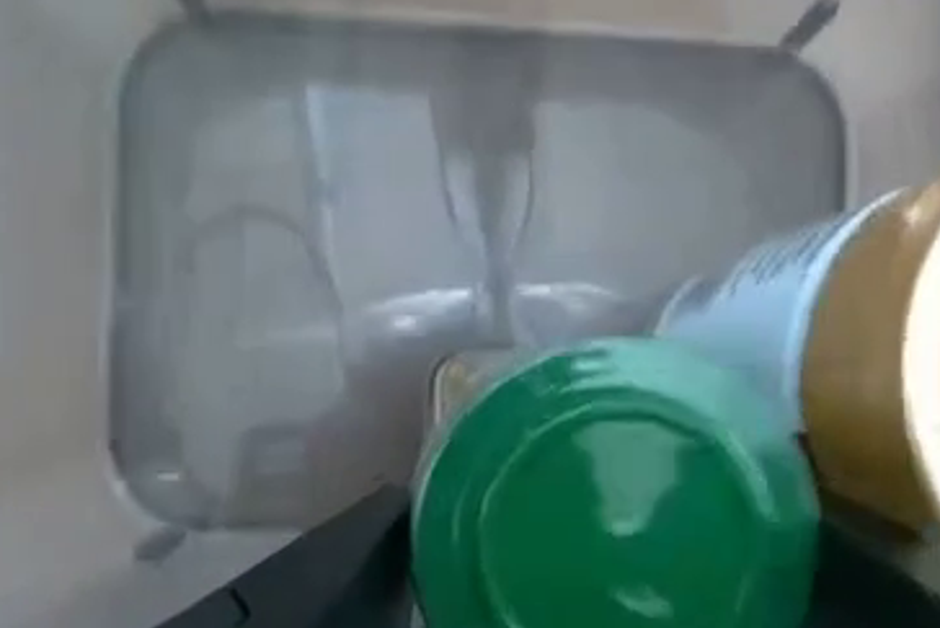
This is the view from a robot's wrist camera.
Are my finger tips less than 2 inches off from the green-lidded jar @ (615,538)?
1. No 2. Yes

2

